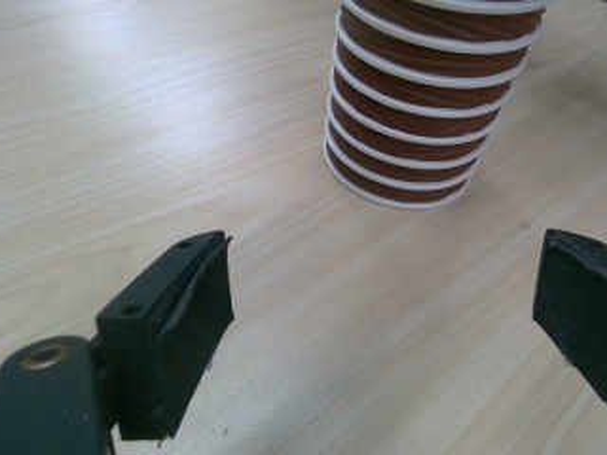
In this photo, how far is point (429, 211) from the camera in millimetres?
213

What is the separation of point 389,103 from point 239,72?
0.512 feet

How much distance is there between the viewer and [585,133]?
26.7 centimetres

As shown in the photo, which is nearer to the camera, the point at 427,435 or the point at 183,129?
the point at 427,435

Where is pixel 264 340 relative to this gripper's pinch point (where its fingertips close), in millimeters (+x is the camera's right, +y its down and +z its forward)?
(-36, 38, 53)

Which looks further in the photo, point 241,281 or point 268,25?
point 268,25

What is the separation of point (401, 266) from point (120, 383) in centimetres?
14.3

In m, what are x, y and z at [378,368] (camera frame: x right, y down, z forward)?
(0.029, 0.055, 0.157)

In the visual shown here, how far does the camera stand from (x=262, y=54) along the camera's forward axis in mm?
311

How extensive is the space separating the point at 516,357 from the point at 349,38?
0.150 meters

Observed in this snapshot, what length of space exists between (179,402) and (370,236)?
14.1cm

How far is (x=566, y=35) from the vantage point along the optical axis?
1.217 feet

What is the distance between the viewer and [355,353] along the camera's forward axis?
16.1 cm

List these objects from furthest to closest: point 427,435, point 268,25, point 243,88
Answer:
point 268,25, point 243,88, point 427,435

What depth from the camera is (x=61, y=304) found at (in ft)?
0.560

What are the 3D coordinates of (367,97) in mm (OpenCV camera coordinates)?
(28, -58, 180)

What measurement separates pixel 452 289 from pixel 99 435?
161 mm

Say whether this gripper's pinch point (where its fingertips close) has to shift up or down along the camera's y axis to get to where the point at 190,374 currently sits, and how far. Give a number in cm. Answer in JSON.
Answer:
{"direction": "down", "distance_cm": 2.1}

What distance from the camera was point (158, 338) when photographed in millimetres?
67

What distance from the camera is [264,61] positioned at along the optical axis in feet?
0.998

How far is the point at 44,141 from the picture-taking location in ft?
0.766

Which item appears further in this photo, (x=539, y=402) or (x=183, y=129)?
(x=183, y=129)

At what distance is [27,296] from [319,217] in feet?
0.417

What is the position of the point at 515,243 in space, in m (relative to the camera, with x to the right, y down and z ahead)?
(0.109, 0.008, 0.201)

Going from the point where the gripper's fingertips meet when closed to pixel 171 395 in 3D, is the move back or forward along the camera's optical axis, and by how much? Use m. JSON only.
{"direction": "back", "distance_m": 0.040}

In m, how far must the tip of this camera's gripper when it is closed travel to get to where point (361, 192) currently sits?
0.107

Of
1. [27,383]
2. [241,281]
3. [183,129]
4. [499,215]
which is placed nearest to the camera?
[27,383]
